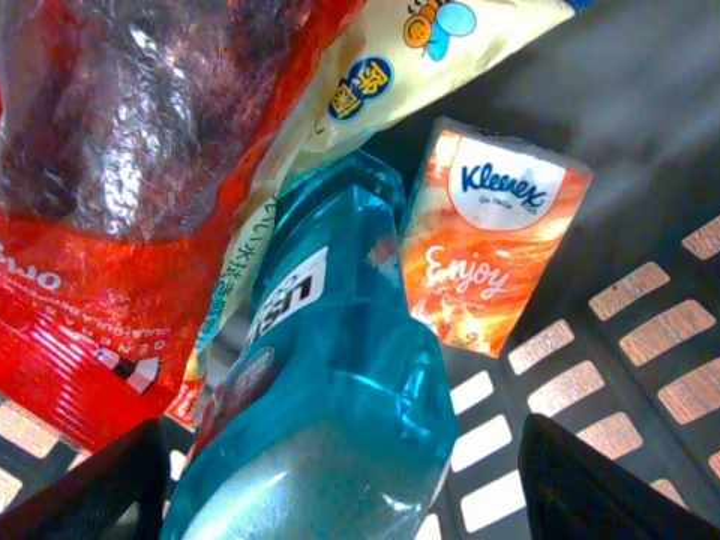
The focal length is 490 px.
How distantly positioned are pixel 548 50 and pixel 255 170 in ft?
0.354

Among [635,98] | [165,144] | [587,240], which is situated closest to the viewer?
[165,144]

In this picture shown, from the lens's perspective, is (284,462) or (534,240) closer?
(284,462)

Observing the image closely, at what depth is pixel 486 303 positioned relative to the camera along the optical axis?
0.556 feet

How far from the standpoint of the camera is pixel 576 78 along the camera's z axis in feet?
0.534

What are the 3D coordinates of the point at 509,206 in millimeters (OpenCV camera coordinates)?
(47, -20, 154)

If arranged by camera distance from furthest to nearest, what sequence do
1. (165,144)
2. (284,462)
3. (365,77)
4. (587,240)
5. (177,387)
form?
(587,240), (177,387), (365,77), (165,144), (284,462)

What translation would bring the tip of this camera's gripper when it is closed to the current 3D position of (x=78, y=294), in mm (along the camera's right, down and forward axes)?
(-60, -28, 13)

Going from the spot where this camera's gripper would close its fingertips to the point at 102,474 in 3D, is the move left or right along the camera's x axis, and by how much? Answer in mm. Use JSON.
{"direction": "left", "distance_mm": 35}

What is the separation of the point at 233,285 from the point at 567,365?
0.383ft

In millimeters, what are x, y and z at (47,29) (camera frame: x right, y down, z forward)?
(-57, -44, 87)

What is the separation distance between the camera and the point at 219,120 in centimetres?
9.9

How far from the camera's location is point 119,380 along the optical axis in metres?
0.133

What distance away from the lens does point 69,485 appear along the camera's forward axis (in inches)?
2.61

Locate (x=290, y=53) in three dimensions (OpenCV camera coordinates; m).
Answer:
(-0.014, -0.045, 0.100)

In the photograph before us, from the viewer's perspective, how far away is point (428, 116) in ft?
0.546

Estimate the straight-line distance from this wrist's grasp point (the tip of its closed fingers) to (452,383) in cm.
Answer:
11.9

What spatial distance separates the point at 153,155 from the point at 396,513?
0.080 metres

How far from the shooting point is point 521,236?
0.520ft

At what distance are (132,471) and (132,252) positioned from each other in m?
0.047

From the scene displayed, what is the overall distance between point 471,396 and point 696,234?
0.319ft

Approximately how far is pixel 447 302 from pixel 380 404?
10.5 cm

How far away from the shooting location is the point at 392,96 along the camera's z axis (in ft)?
0.413

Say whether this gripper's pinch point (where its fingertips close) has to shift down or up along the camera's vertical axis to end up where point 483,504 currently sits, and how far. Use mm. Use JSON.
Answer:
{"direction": "down", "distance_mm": 44}

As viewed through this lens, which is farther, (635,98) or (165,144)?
(635,98)

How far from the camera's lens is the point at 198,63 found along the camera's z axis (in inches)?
3.68

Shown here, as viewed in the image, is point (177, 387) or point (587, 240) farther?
point (587, 240)
